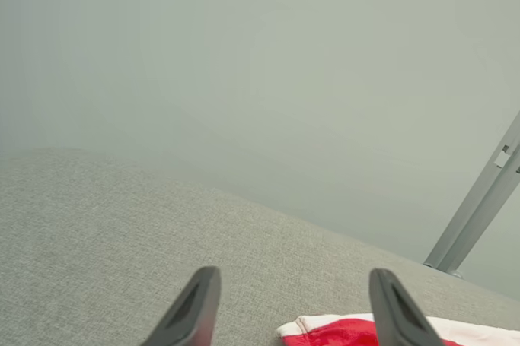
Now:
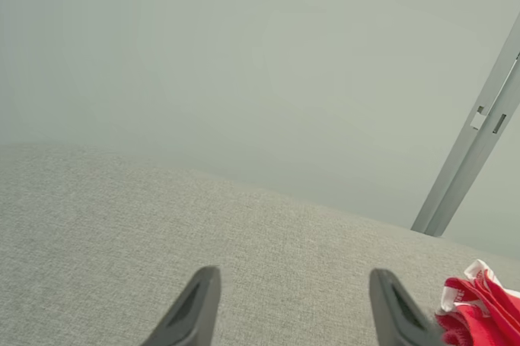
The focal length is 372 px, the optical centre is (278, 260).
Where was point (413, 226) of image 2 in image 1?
[426, 261]
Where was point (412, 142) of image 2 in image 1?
[434, 175]
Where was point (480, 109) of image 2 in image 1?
[505, 148]
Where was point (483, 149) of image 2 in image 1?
[505, 188]
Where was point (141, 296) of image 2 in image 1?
[154, 322]
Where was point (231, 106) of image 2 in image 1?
[256, 126]
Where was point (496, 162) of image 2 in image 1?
[517, 202]
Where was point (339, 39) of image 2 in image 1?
[370, 69]
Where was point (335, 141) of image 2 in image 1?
[357, 167]
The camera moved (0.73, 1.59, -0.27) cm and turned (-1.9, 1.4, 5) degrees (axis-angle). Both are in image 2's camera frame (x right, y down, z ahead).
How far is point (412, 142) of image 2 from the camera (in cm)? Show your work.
In image 1: (434, 175)
Lens distortion: small
Without the rotation = (434, 175) rotated by (1.9, -1.4, -5) degrees = (416, 150)
Shift in y = 150 − 142 = 8 px, too small to triangulate
Estimated depth ≈ 68.5 cm
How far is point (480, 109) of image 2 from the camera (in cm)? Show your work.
In image 1: (505, 148)
Lens distortion: small
Without the rotation = (505, 148) rotated by (1.9, -1.4, -5) degrees = (484, 117)
Shift in y = 117 − 109 = 8 px, too small to triangulate
Estimated depth ≈ 64.9 cm
